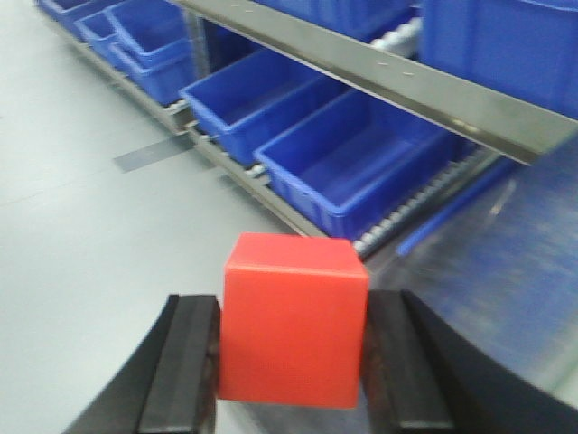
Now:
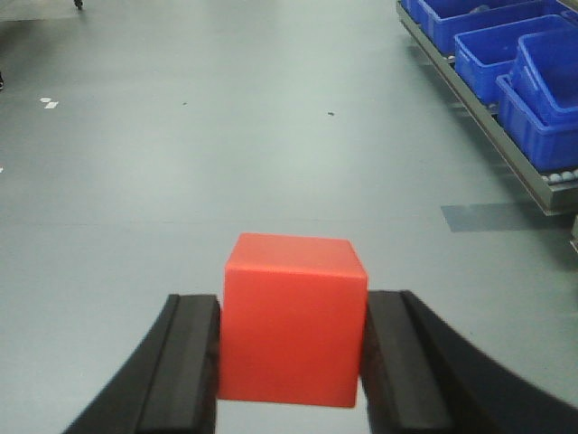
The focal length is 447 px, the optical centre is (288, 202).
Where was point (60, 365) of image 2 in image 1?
[76, 298]
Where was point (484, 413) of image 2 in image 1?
on the gripper
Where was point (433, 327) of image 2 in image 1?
on the gripper
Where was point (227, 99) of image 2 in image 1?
hidden
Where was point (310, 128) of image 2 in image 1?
hidden
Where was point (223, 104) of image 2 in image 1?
hidden
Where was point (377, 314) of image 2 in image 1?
on the gripper
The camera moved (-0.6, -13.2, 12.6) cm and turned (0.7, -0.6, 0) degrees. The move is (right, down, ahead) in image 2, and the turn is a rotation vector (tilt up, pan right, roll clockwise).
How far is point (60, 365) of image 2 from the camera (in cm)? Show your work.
In image 1: (76, 298)
Lens distortion: small
Without the rotation = (76, 298) rotated by (-0.7, 0.6, 0) degrees = (81, 303)
Shift in y = 303 - 365 = -62 px
Pixels from centre = 303 - 202 = 101 px
Depth = (focal length × move down - pixels from centre × move ahead) / shift = (447 × (-13.2) - 101 × 12.6) / (-62) = (-5900.4 - 1272.6) / (-62) = -7173 / (-62) = 115.7 cm
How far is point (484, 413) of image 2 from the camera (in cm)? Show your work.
In image 1: it moves with the camera, so can't triangulate
Depth by eye ≈ 7.3 cm
